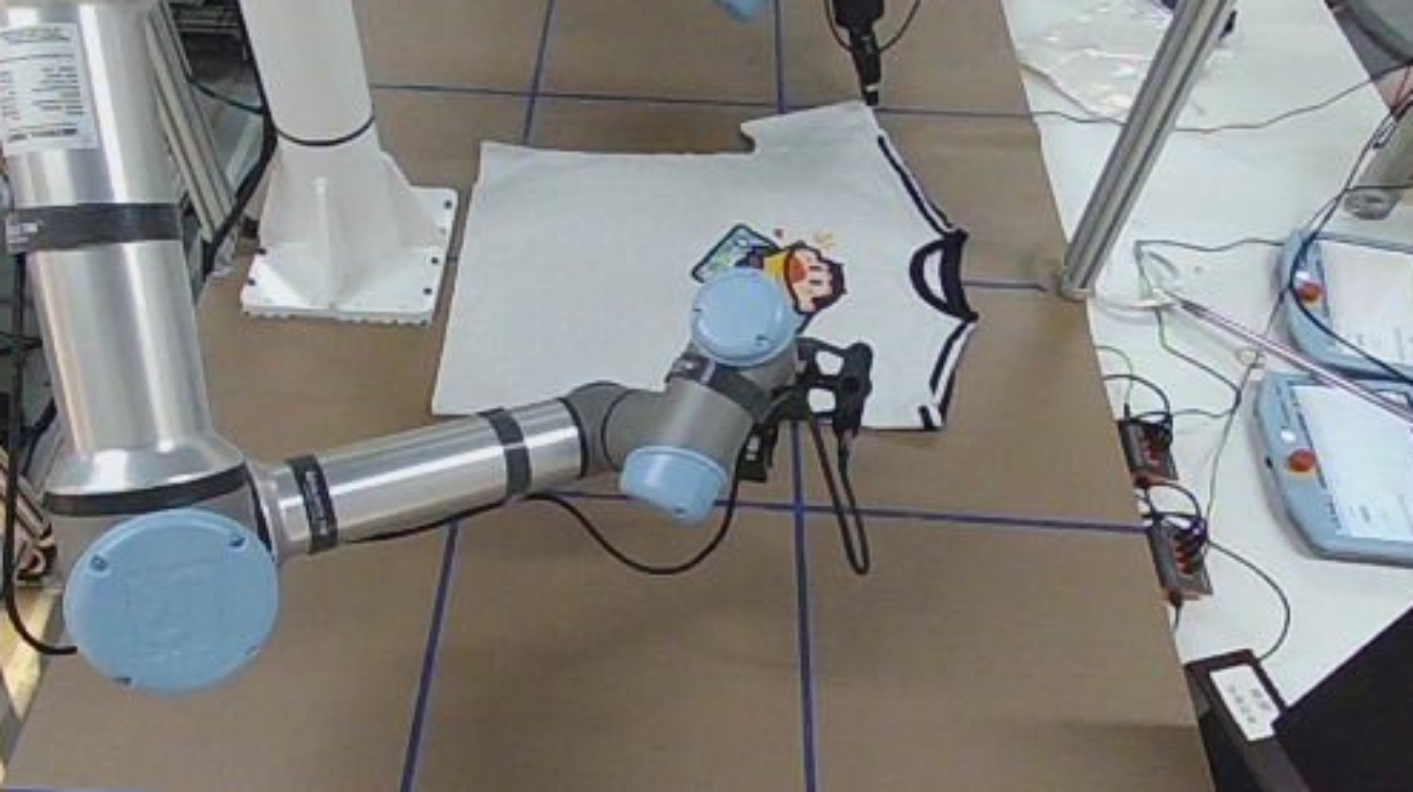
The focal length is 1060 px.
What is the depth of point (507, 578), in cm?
118.1
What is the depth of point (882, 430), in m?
1.304
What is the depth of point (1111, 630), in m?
1.146
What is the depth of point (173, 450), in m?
0.613
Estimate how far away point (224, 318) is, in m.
1.410
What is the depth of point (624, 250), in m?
1.495
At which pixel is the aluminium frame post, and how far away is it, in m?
(1179, 67), 1.158 m
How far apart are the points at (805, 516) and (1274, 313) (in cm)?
87.5
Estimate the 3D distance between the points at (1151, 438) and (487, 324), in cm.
88.4
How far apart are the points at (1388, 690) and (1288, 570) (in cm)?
47.4
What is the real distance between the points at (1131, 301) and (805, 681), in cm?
91.2
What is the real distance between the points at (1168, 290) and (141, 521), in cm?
152.6
